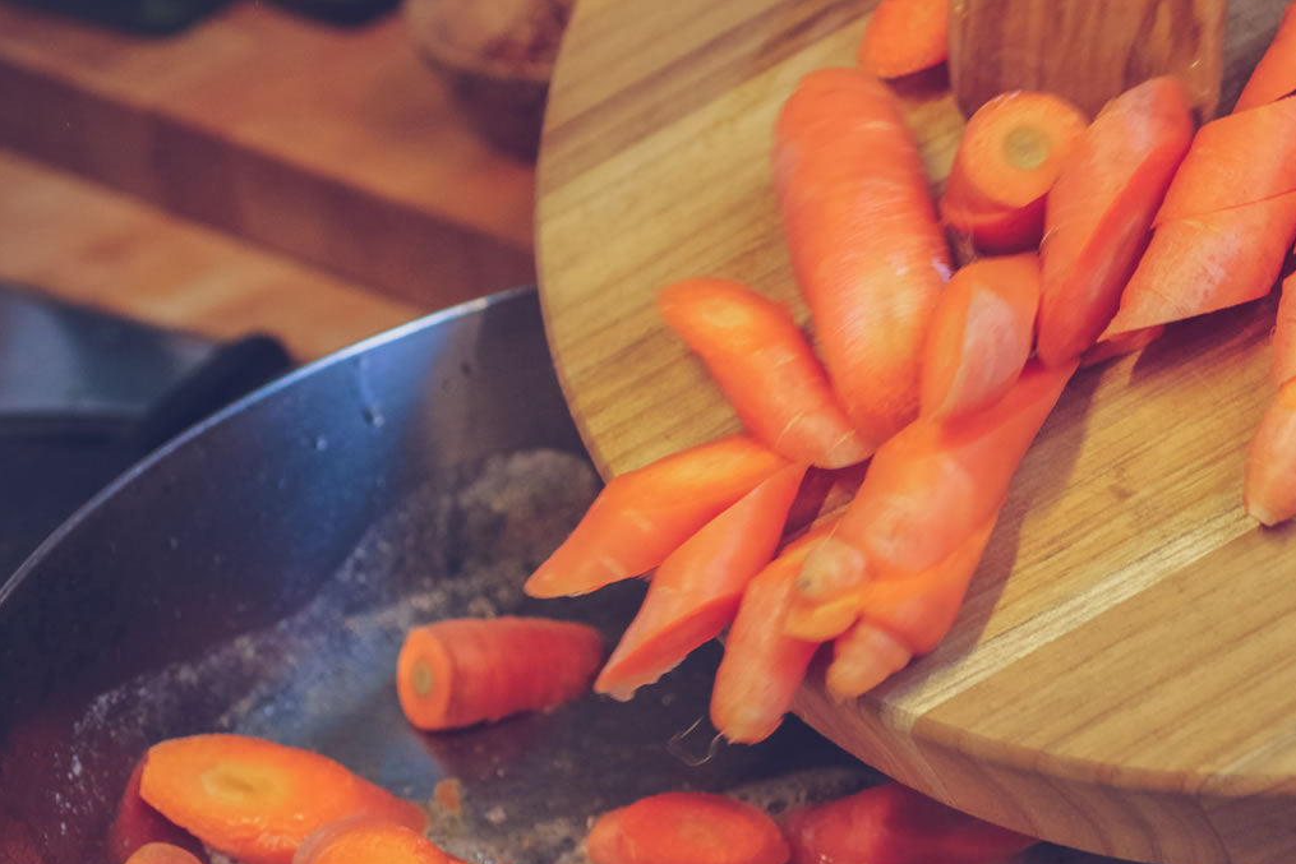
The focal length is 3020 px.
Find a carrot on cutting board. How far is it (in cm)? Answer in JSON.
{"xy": [858, 238], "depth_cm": 55.9}
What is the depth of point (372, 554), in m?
0.681
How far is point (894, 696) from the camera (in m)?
0.515
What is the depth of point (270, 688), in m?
0.659
